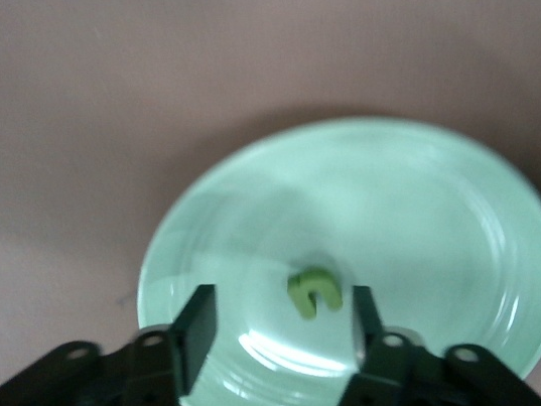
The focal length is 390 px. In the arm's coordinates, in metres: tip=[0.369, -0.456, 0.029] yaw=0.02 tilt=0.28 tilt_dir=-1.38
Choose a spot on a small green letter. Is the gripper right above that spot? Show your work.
Small green letter: at (313, 291)
Where the gripper would land: (283, 274)
Gap right in the picture: about 0.015 m
Gap up in the picture: about -0.011 m
Picture right, in the arm's axes = (cos(yaw), sin(yaw)) = (cos(0.02), sin(0.02)) = (1.000, 0.020)
Picture up, in the arm's axes = (-sin(yaw), cos(yaw)) = (-0.020, 1.000)
Move = gap right * picture right + gap up * picture up = 0.015 * (1.000, 0.020) + (-0.011) * (-0.020, 1.000) = (0.015, -0.011) m
New position = tip + move = (0.369, -0.456) + (0.015, -0.011) = (0.384, -0.467) m
Length of the move = sqrt(0.015^2 + (-0.011)^2) = 0.019 m
Lined up (within 0.02 m)? 0.019 < 0.02, so yes
